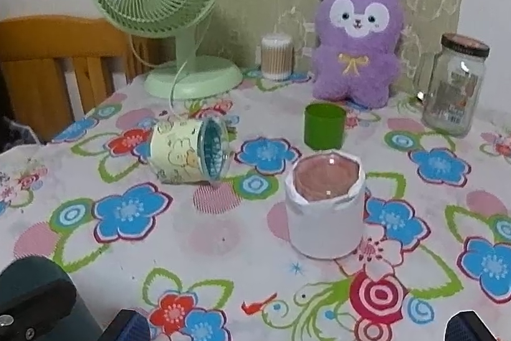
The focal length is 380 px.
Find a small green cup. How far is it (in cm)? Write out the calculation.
Position in the image: (322, 118)
Edges: (304, 126), (344, 126)
Span in pixels = 344 − 304 = 40 px
Actual span ≈ 4.8 cm
Depth = focal length × actual span ÷ span in pixels = 380 × 4.8 ÷ 40 = 45.6 cm
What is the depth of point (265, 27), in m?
0.644
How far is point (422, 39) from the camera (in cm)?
58.9
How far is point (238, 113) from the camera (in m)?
0.546
